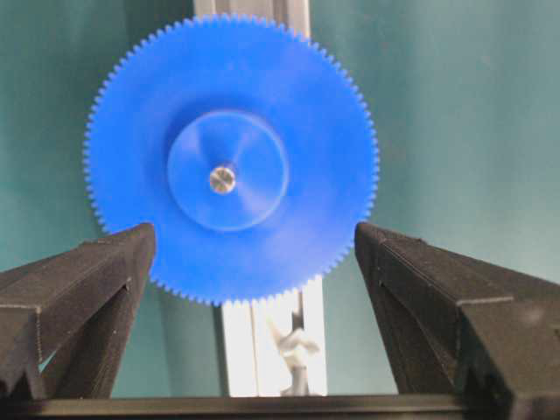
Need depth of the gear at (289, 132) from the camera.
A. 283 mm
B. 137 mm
A
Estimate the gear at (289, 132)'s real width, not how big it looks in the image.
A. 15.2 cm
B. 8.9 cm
A
